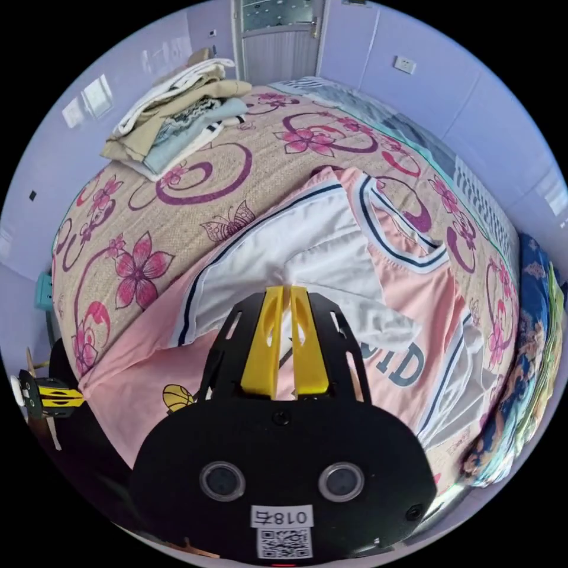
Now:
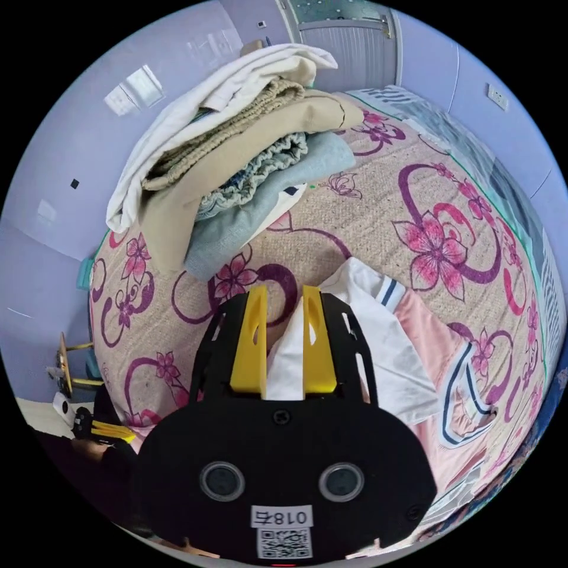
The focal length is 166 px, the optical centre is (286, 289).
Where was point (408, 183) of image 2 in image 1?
[291, 119]
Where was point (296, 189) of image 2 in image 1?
[214, 128]
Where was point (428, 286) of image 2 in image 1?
[299, 151]
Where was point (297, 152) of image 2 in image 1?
[213, 107]
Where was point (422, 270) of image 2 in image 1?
[293, 146]
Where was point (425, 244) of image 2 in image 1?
[296, 138]
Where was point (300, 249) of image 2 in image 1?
[215, 152]
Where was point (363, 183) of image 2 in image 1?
[258, 123]
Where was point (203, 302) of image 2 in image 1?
[152, 193]
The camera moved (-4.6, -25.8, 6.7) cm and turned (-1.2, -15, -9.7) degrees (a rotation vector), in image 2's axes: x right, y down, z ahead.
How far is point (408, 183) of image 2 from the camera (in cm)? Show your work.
In image 1: (291, 119)
Lens distortion: too large to triangulate
Depth by eye ≈ 20.0 cm
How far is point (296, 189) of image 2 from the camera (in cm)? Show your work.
In image 1: (214, 128)
Lens distortion: too large to triangulate
Depth by eye ≈ 20.2 cm
